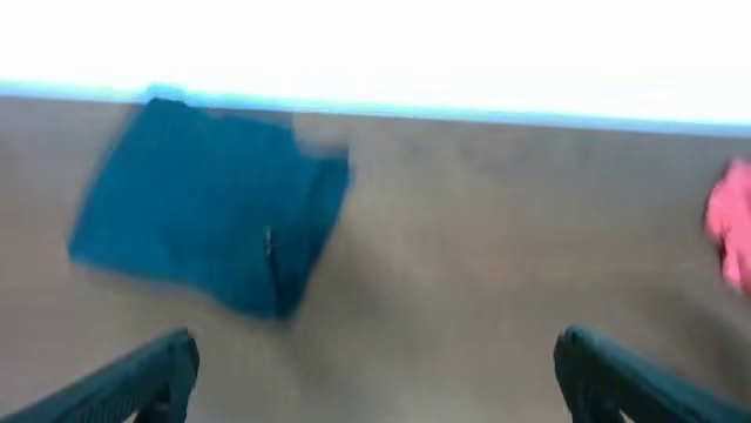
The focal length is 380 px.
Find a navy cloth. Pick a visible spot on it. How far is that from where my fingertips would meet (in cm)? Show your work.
Where the fingertips would meet: pixel (374, 347), depth ≈ 9.5 cm
Navy cloth: pixel (209, 213), depth ≈ 45.0 cm
Ahead = object depth − fingertip depth = 45.0 − 9.5 = 35.5 cm
Right of the fingertips ≈ -19.9 cm
Down from the fingertips ≈ -3.3 cm
Total distance = √(ahead² + right² + down²) = √(35.5² + (-19.9)² + (-3.3)²) = 40.8 cm
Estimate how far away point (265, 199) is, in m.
0.481
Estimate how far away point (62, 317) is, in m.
0.403
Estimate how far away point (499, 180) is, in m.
0.629
